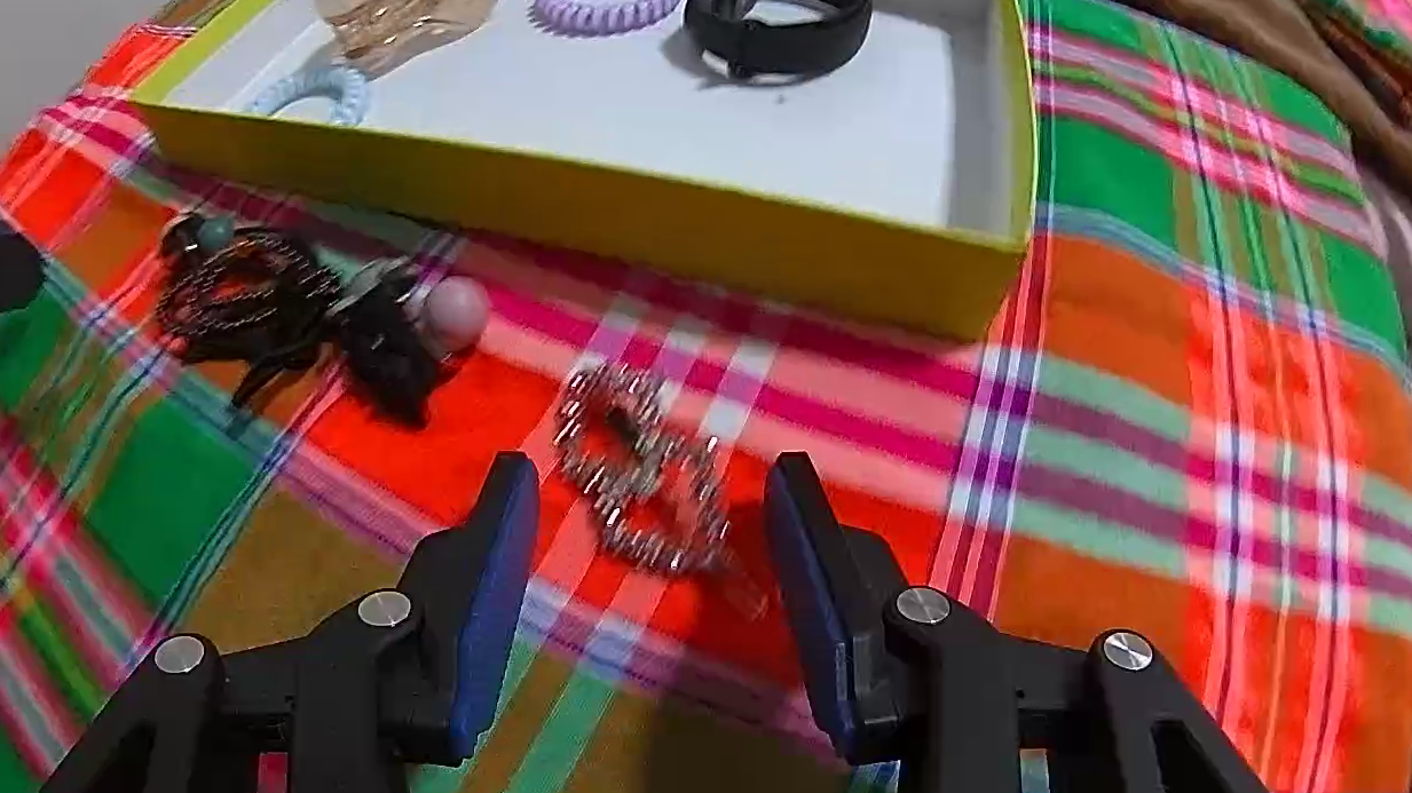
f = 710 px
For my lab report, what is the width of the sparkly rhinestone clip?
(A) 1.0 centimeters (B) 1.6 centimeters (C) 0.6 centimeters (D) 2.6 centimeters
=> D
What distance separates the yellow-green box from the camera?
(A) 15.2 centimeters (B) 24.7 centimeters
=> A
